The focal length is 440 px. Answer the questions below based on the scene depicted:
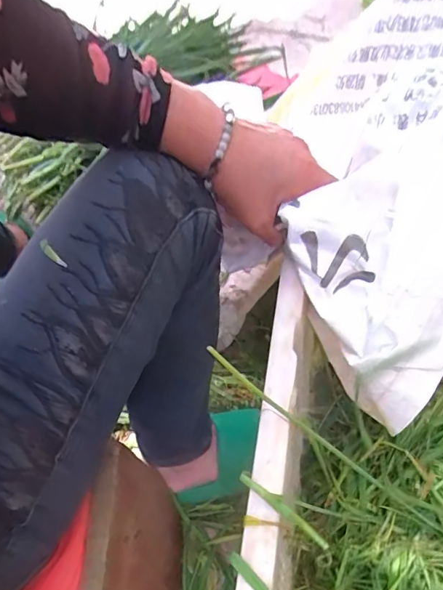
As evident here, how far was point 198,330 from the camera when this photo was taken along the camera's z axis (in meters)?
0.466

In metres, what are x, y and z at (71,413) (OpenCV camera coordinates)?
(-0.112, 0.092, 0.324)

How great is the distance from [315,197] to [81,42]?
0.182 m

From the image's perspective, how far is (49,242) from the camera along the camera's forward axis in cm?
35.8

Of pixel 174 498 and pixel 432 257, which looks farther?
pixel 174 498

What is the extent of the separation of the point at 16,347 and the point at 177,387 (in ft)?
0.660

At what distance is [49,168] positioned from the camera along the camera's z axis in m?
0.646

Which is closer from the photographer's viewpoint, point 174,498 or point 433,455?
point 433,455

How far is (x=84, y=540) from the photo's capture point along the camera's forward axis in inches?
15.13

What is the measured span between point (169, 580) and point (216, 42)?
0.812m

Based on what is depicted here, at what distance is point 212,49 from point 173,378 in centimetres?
58.1

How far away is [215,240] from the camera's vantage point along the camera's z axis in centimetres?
41.8

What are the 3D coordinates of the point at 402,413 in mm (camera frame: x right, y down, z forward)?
(154, 103, 362)

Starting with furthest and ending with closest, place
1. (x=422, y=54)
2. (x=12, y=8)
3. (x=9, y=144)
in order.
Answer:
(x=9, y=144) > (x=422, y=54) > (x=12, y=8)

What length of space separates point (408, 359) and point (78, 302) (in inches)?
9.90

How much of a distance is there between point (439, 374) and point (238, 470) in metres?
0.346

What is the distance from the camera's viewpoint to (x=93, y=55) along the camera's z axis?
0.361 metres

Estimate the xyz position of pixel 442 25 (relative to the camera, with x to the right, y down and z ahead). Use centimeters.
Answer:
(18.8, -20.3, 47.2)

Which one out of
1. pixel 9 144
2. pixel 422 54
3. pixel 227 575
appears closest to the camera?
pixel 422 54

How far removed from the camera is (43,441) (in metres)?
0.311

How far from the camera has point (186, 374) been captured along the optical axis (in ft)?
1.588

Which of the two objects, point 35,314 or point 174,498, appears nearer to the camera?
point 35,314

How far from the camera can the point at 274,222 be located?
16.46 inches
